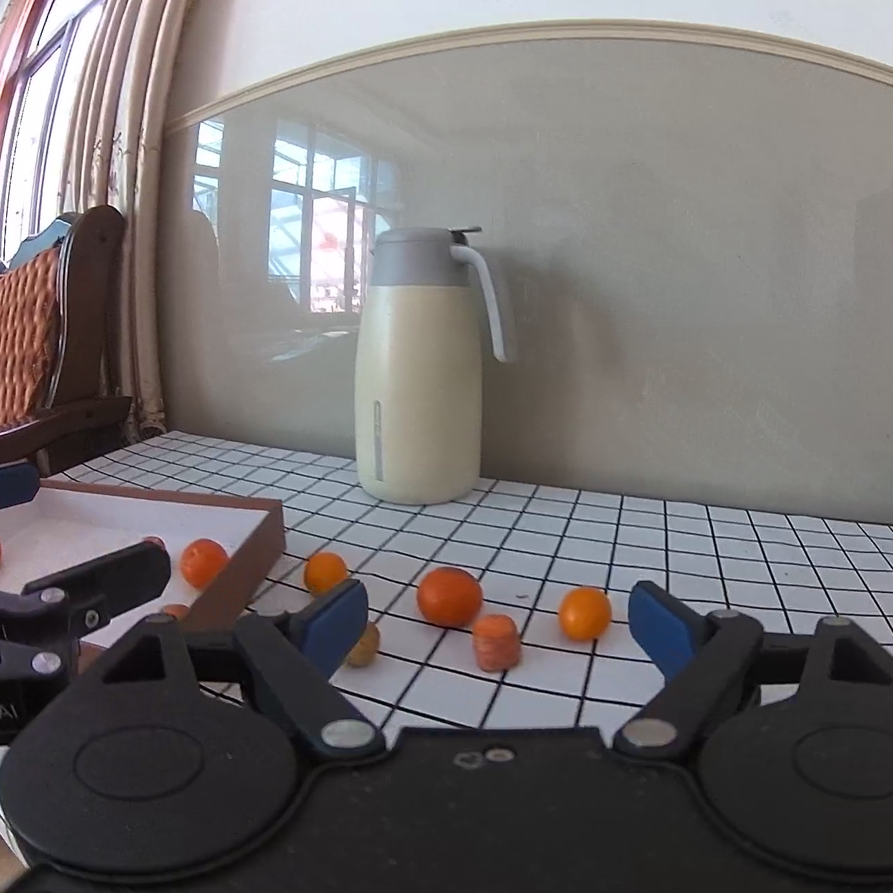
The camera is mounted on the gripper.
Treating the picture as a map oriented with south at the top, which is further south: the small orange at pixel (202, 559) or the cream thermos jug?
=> the cream thermos jug
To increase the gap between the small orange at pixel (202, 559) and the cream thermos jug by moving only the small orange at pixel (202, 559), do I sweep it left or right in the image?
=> left
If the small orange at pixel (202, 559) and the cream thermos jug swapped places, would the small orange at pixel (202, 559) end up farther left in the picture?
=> no
